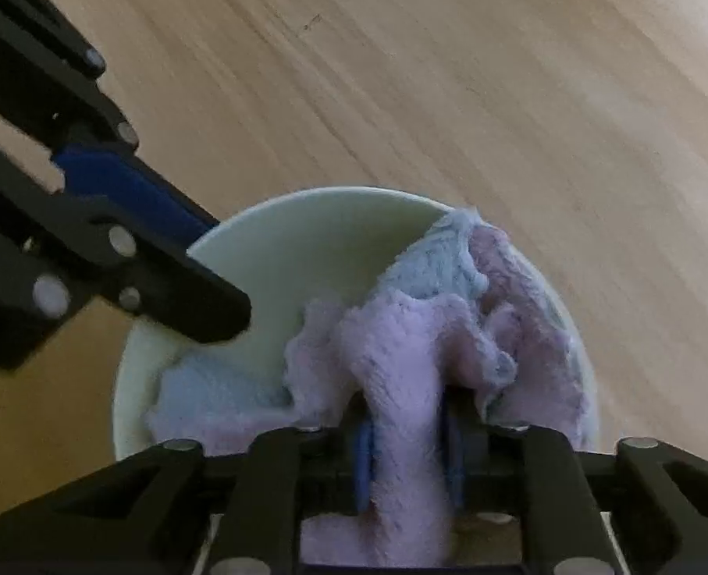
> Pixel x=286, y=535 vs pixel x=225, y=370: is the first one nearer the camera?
yes
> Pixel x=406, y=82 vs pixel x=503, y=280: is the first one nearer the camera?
no
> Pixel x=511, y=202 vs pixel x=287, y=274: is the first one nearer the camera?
no
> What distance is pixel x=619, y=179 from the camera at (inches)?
~9.1 in
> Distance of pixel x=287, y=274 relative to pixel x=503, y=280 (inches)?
~2.3 in
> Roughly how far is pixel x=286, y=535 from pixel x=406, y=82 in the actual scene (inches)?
~8.7 in
